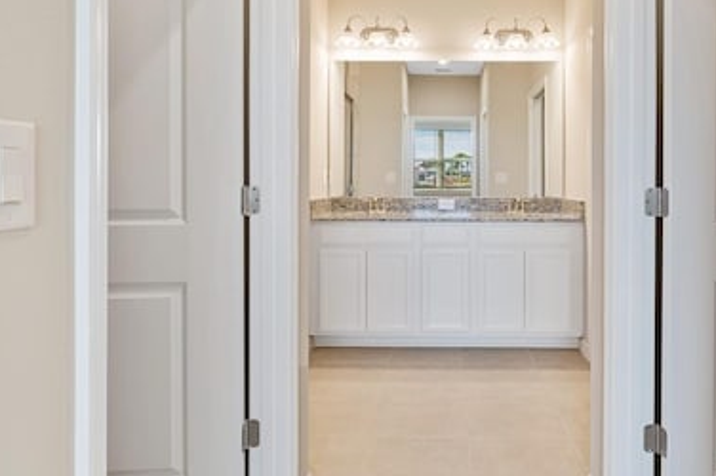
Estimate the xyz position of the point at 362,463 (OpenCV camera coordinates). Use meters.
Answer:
(0.03, 0.86, 2.52)

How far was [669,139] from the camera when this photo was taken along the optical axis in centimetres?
169

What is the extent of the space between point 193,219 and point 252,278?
237mm

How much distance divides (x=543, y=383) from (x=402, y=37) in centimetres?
250

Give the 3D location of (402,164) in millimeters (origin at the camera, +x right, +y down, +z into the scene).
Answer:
(326, -523, 4443)

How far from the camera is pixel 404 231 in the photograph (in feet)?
12.9

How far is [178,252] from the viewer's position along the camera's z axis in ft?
6.19

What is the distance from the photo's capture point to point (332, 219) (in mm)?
3956

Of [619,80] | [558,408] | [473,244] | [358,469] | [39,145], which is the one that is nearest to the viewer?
[39,145]

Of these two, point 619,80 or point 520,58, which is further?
point 520,58

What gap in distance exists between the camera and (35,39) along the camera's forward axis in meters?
0.78

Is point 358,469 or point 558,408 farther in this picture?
point 558,408

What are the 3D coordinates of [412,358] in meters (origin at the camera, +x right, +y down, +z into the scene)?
(0.34, 0.72, 3.87)

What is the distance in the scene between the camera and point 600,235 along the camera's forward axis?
1.91m

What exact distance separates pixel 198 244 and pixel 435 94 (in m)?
2.91

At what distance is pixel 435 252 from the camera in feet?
12.9

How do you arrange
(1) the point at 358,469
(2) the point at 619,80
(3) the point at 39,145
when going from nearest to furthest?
(3) the point at 39,145, (2) the point at 619,80, (1) the point at 358,469

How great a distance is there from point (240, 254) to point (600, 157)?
114 centimetres

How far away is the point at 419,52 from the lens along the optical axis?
437 centimetres

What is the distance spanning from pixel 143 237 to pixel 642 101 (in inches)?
58.1

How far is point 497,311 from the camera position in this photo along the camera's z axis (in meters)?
3.88

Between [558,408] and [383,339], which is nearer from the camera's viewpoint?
[558,408]

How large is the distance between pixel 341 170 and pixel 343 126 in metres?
0.31
